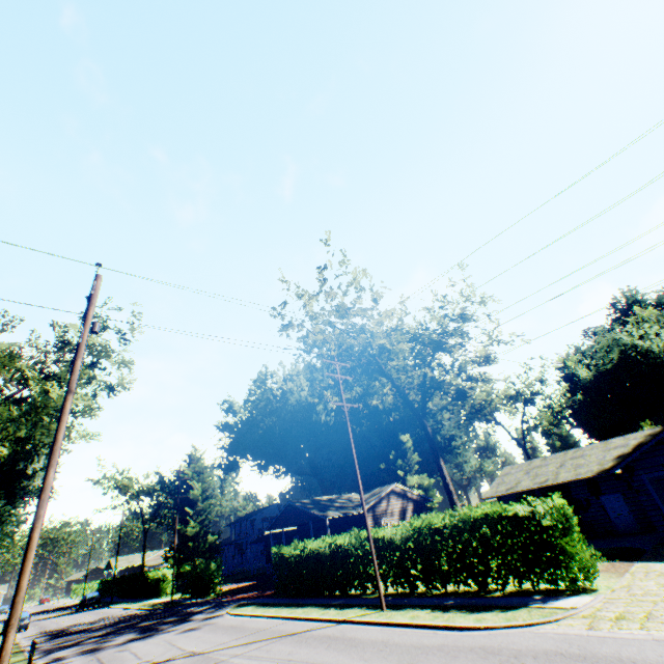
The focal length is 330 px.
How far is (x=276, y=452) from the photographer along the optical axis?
5816 cm

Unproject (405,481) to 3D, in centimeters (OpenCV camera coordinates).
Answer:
(1208, 2475, 5481)

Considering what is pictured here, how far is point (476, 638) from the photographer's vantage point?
926cm

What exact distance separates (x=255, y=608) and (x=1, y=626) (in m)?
49.2

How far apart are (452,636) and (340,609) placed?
744 centimetres

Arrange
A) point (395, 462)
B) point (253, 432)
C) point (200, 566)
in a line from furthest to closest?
point (253, 432) > point (395, 462) > point (200, 566)

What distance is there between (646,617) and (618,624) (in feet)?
2.34

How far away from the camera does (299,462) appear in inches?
2906

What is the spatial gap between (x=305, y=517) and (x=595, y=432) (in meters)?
49.5

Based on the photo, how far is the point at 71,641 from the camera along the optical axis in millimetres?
21688

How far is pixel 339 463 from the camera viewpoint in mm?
65312

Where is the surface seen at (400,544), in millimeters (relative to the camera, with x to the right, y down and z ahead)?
(3416, 10505, 16438)

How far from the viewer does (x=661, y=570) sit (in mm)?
12156

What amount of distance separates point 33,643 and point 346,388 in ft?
188

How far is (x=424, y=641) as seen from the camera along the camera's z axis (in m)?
9.83

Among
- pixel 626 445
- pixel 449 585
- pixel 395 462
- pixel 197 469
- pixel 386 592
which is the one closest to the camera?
pixel 449 585

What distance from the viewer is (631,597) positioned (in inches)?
396

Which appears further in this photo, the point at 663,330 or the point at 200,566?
the point at 663,330

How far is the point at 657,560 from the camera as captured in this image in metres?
13.5

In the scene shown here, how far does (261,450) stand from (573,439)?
7235 centimetres

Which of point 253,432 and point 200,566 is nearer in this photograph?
point 200,566

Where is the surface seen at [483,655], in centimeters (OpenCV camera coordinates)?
(372, 791, 812)

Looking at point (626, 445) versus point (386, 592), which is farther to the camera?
point (626, 445)
